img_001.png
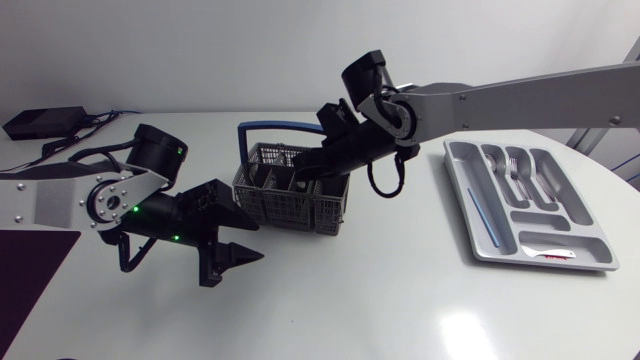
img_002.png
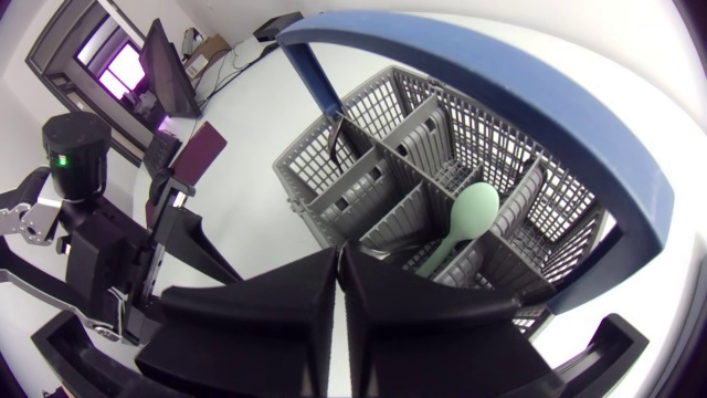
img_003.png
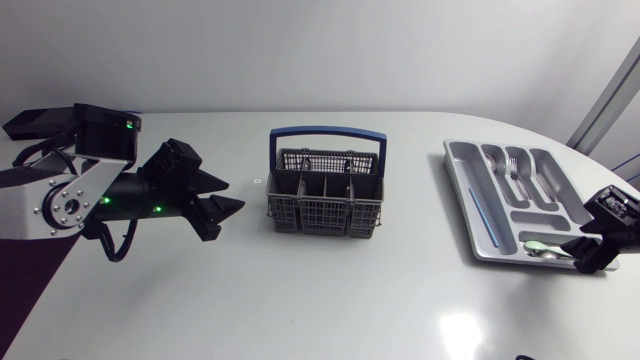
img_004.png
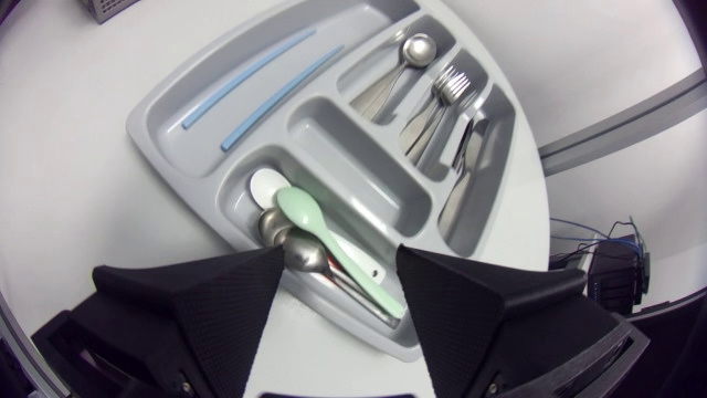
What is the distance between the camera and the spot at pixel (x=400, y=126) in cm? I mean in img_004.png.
About 19.0 cm from the camera.
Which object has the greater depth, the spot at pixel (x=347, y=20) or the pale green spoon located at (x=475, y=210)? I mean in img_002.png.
The pale green spoon located at (x=475, y=210).
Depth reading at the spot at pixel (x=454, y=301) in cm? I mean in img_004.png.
6.2 cm, roughly.
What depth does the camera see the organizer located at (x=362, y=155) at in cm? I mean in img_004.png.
Somewhere near 19.5 cm.
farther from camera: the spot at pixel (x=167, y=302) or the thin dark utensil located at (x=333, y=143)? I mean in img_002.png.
That's the thin dark utensil located at (x=333, y=143).
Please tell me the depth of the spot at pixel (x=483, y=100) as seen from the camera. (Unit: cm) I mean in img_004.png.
26.2 cm.
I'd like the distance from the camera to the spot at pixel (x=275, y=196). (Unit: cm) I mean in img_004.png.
17.3 cm, roughly.
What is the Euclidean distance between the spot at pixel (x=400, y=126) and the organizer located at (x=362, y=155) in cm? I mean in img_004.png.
That's roughly 3.8 cm.
